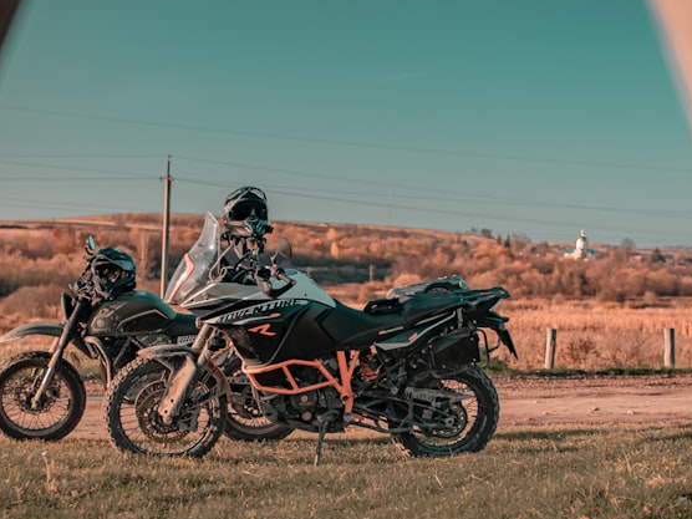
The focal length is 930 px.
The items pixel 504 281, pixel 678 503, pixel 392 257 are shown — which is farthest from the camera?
pixel 392 257

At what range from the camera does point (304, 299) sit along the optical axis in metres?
7.39

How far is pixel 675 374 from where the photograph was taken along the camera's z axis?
15.6 m

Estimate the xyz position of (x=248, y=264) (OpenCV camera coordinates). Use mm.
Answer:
(-785, 41, 7458)

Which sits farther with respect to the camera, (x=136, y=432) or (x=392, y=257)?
(x=392, y=257)

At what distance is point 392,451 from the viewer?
8.05 meters

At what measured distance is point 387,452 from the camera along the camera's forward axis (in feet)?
26.3

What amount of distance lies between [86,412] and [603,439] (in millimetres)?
5618

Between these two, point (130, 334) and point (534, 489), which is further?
point (130, 334)

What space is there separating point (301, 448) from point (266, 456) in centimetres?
46

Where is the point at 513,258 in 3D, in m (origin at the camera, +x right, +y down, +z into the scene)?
(12.45, -0.08, 69.18)

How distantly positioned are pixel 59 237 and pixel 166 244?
39205 millimetres

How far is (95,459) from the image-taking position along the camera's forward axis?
22.6 ft

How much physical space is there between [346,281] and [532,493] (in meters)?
53.5

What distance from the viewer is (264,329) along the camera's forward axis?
7317mm

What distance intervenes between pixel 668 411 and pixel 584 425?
1861 millimetres

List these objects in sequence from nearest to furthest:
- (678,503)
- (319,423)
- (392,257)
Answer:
(678,503) < (319,423) < (392,257)

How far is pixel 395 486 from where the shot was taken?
617 cm

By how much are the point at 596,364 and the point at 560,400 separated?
247 inches

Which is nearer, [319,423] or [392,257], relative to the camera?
[319,423]

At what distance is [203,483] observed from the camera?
6.32 metres

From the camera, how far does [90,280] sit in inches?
335

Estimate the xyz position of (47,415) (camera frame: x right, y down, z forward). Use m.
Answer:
(-2.94, 1.54, 9.15)
